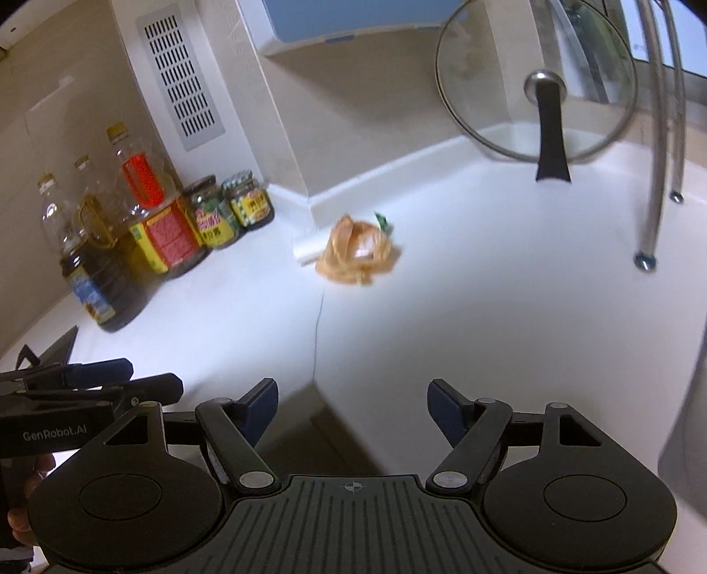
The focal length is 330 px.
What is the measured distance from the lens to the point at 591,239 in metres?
0.291

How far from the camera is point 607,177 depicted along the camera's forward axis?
385 millimetres

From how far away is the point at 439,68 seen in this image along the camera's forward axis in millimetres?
387

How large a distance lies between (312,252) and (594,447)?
368mm

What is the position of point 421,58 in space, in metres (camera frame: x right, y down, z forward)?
(0.110, -0.385, 0.400)

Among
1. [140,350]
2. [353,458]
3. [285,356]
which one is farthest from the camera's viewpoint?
[140,350]

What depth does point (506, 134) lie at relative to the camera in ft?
1.748

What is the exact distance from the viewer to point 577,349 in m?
0.204

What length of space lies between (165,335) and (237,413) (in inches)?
14.06

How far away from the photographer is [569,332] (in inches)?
8.59

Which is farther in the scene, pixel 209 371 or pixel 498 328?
pixel 209 371

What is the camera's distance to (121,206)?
438mm

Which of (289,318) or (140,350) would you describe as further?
(140,350)

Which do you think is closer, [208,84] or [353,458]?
[353,458]

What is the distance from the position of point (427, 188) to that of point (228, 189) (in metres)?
0.334

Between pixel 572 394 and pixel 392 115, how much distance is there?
42.9 centimetres

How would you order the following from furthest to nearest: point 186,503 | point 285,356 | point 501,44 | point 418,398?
point 501,44, point 285,356, point 418,398, point 186,503

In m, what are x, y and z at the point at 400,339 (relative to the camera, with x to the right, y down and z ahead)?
(0.041, 0.028, 0.269)

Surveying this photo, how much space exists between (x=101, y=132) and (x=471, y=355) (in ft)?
2.199

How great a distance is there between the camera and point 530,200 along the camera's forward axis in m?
0.386

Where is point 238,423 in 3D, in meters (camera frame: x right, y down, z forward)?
(-0.035, 0.037, 0.095)

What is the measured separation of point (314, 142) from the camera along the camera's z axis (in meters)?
0.392

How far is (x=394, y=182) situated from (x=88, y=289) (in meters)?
0.502
